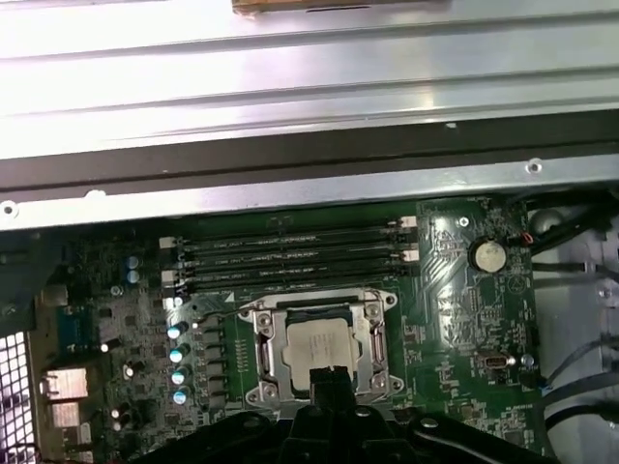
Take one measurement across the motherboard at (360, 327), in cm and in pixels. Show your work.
Physical span ~ 30.5 cm
Opposite edges: (58, 334), (534, 324)
Span in pixels = sqrt((534 - 58)**2 + (334 - 324)**2) = 476 px
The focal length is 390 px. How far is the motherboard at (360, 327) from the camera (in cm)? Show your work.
Depth = focal length * physical span / span in pixels = 390 * 30.5 / 476 = 25.0 cm
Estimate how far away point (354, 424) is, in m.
0.107
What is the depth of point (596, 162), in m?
0.100
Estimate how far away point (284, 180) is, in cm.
9.9
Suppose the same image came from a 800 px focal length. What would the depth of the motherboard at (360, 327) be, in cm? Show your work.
Depth = focal length * physical span / span in pixels = 800 * 30.5 / 476 = 51.3 cm
